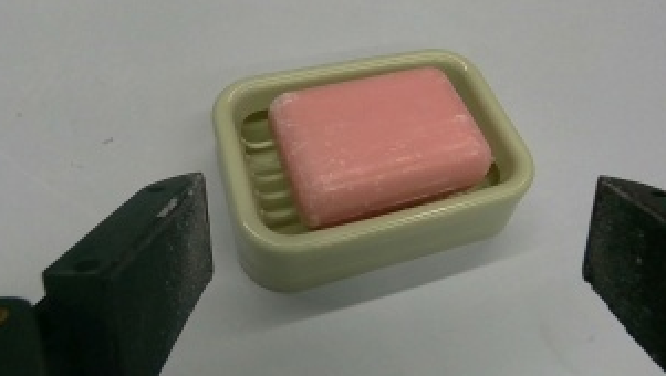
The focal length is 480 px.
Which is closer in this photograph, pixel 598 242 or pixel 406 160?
pixel 598 242

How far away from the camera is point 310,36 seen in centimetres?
26.9

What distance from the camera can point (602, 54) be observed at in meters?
0.286

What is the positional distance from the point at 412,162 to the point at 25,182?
0.529 feet

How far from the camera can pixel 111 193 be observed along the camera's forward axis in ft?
0.678

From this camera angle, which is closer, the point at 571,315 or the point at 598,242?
the point at 598,242

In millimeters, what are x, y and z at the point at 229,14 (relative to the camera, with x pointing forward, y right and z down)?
(271, -59, -99)

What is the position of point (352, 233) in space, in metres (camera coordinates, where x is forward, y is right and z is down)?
(0.171, 0.007, 0.016)

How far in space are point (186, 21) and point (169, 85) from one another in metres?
0.048

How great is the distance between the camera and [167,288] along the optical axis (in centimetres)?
8.2

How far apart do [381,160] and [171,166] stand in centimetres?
9.9

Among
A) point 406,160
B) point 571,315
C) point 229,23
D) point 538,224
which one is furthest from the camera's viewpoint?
point 229,23

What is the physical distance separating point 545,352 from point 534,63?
0.168 metres

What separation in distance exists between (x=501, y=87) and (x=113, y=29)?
21.2cm

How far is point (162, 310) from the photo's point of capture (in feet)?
0.266

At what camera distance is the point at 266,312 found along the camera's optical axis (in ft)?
0.611

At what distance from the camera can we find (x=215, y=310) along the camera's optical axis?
185 mm

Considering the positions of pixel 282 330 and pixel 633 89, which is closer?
pixel 282 330

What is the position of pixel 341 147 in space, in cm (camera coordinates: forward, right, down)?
(17.4, 0.3, -1.5)

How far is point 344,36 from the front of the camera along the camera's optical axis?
271 mm

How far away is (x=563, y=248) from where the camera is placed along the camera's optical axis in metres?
0.212

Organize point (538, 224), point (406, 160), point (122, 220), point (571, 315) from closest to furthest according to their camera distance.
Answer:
point (122, 220), point (406, 160), point (571, 315), point (538, 224)

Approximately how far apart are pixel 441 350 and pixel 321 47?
0.553 feet
